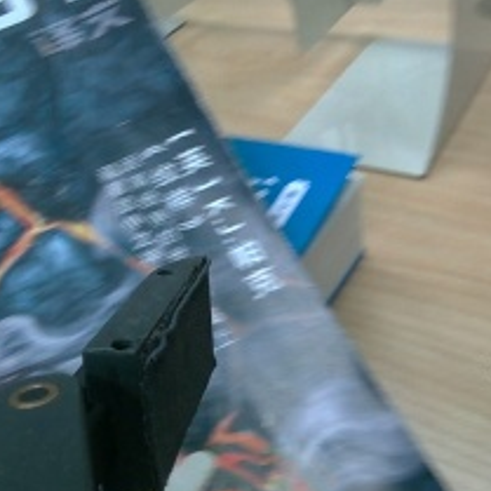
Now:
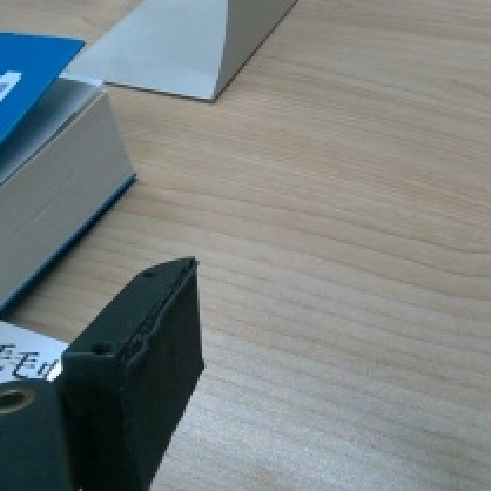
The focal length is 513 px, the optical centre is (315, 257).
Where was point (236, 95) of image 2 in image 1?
[444, 171]
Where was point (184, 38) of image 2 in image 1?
[383, 116]
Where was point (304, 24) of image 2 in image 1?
out of view
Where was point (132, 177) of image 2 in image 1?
[361, 253]
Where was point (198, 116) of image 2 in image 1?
[412, 192]
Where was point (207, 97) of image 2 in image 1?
[418, 174]
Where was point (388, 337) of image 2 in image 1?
out of view
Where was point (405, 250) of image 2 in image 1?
out of view
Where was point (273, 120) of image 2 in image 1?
[485, 198]
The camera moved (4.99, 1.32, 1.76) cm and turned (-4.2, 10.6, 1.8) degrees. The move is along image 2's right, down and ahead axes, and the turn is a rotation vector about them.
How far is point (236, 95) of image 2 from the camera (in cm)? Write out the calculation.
Match in image 1: (444, 171)
Lens distortion: small
Without the rotation = (444, 171) rotated by (4.2, -10.6, -1.8) degrees = (344, 132)
Shift in x = 344 - 236 = 108 px
Pixels from centre = 344 - 315 = 29 px
Depth = (focal length × move right - pixels from centre × move ahead) / shift = (513 × 4.99 - 29 × 1.76) / 108 = (2559.87 - 51.04) / 108 = 2508.83 / 108 = 23.2 cm
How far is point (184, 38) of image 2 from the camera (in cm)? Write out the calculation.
Match in image 1: (383, 116)
Lens distortion: small
Without the rotation = (383, 116) rotated by (4.2, -10.6, -1.8) degrees = (283, 75)
Shift in x = 283 - 184 = 99 px
Pixels from centre = 283 - 315 = -32 px
Depth = (focal length × move right - pixels from centre × move ahead) / shift = (513 × 4.99 - (-32) × 1.76) / 99 = (2559.87 - (-56.32)) / 99 = 2616.19 / 99 = 26.4 cm
